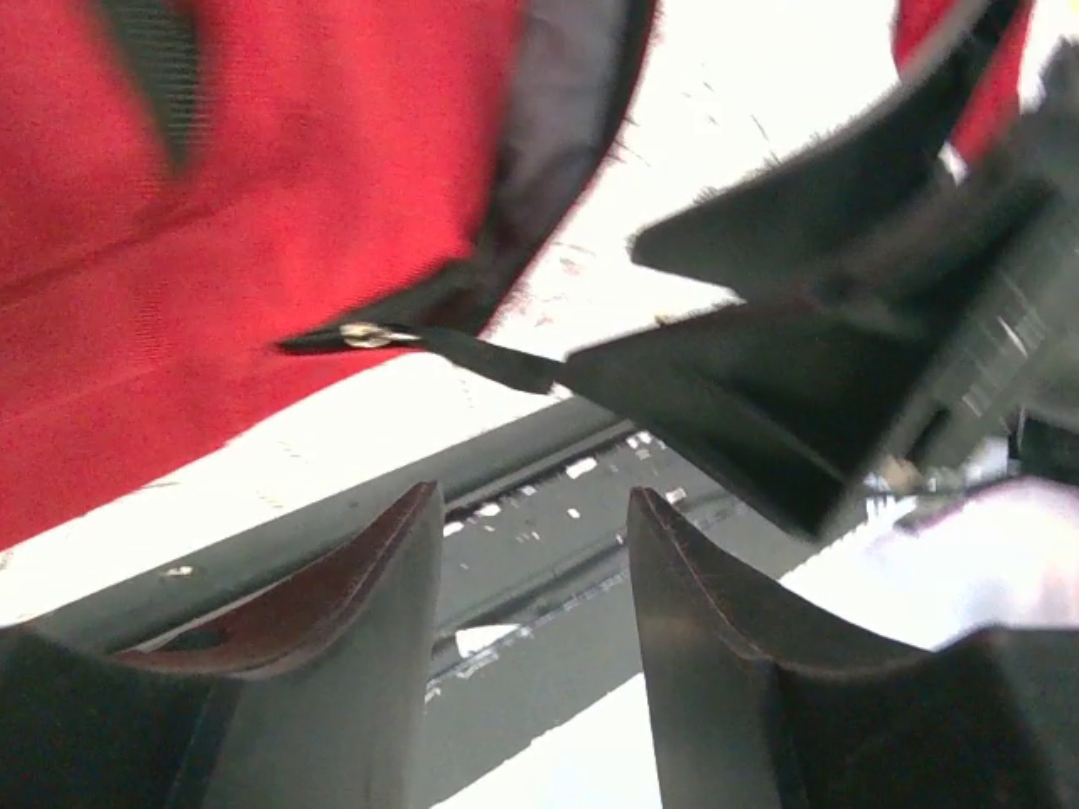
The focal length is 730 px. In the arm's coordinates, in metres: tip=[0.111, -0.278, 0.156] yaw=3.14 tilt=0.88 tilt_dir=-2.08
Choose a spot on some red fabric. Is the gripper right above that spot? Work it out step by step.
Red fabric: pixel (71, 290)
Where the gripper would land: (346, 414)
Error right in the picture ≈ -0.081 m
Error up in the picture ≈ 0.043 m
Picture right, in the arm's axes = (cos(yaw), sin(yaw)) = (cos(3.14), sin(3.14)) = (-1.000, 0.002)
Picture up, in the arm's axes = (-sin(yaw), cos(yaw)) = (-0.002, -1.000)
Move = error right · picture right + error up · picture up = -0.081 · (-1.000, 0.002) + 0.043 · (-0.002, -1.000) = (0.081, -0.043) m
Goal = tip + move = (0.111, -0.278) + (0.081, -0.043) = (0.192, -0.321) m
Length of the move = √(0.081² + (-0.043)²) = 0.092 m
Lined up (within 0.02 m)? 0.092 ≥ 0.02, so no
